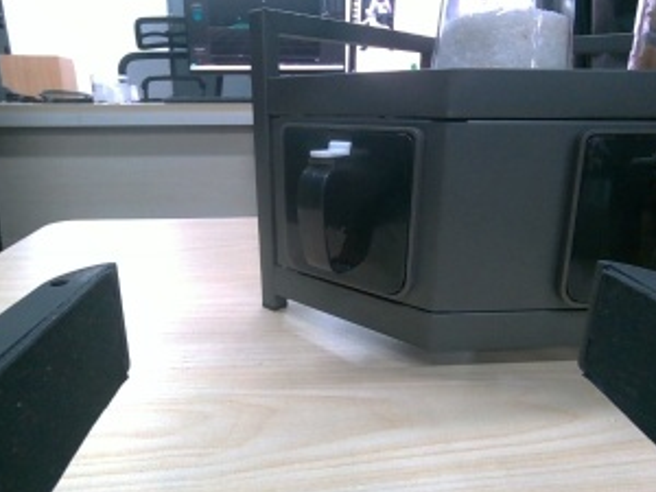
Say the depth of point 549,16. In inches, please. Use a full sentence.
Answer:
Judging by eye, point 549,16 is 10.2in from the camera.
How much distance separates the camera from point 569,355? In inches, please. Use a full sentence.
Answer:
Point 569,355 has a depth from the camera of 9.4in.
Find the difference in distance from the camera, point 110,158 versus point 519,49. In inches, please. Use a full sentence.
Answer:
Depth-wise, point 110,158 exceeds point 519,49 by 50.2in.
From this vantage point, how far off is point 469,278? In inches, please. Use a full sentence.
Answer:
The z-distance from the camera to point 469,278 is 8.1in.
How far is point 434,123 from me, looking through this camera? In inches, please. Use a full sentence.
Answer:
The camera's distance to point 434,123 comes out to 7.4in.
